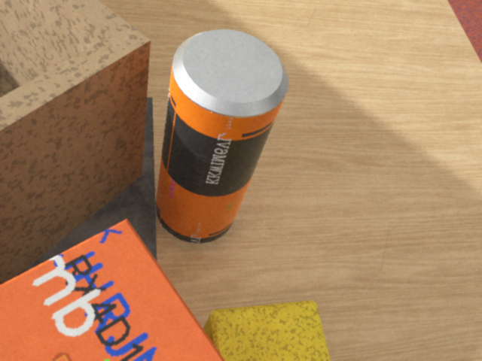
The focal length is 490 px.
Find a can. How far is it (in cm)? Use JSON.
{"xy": [215, 130], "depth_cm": 21.3}
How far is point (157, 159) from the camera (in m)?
0.34
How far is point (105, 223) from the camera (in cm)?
30.7
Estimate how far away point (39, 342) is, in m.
0.10
